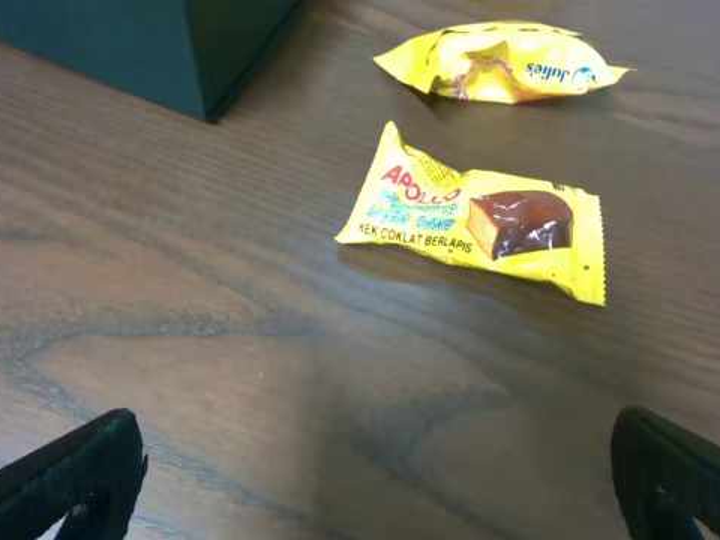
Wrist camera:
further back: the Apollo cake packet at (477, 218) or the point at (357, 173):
the point at (357, 173)
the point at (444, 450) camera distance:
17.4 cm
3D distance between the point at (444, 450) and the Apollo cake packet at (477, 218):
8.9 cm
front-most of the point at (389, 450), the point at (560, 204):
the point at (389, 450)
